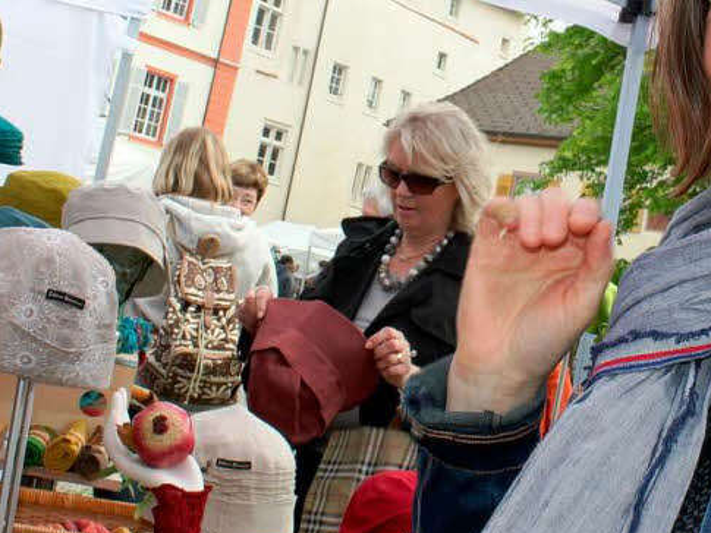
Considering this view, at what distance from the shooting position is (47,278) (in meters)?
2.20

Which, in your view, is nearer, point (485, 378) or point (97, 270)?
point (485, 378)

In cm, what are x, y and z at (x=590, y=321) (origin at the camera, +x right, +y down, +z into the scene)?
(24, 6, 134)

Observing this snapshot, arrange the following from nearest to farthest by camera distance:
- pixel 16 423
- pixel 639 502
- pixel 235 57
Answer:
pixel 639 502, pixel 16 423, pixel 235 57

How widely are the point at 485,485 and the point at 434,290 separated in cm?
225

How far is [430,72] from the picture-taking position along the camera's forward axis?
3343cm

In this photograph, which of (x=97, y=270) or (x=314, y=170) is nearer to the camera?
(x=97, y=270)

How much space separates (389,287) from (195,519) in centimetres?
168

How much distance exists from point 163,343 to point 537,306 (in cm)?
212

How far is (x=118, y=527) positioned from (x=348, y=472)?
59 centimetres

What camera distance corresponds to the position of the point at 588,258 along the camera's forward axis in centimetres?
136

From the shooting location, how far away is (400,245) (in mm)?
3885

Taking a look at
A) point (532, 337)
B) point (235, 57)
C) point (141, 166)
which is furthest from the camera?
point (235, 57)

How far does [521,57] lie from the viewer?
116ft

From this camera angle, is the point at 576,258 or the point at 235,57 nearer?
the point at 576,258

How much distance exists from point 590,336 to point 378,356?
13.6 feet

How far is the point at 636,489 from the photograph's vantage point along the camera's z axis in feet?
3.76

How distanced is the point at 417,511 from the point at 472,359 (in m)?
0.20

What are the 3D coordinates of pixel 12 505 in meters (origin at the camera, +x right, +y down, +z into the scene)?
(-0.58, 0.41, 2.25)

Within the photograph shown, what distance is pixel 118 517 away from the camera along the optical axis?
339 cm

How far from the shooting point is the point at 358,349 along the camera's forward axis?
3292mm

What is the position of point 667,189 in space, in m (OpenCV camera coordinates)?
(0.39, -0.10, 1.60)

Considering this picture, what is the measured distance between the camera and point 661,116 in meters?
1.55
